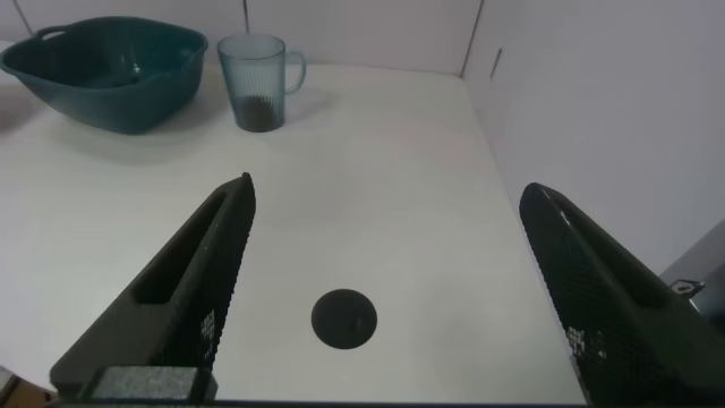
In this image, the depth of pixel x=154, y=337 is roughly 6.9 cm.
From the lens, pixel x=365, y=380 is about 29.1 cm away.
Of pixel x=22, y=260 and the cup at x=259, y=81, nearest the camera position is pixel x=22, y=260.
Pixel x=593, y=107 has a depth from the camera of 32.4 cm.
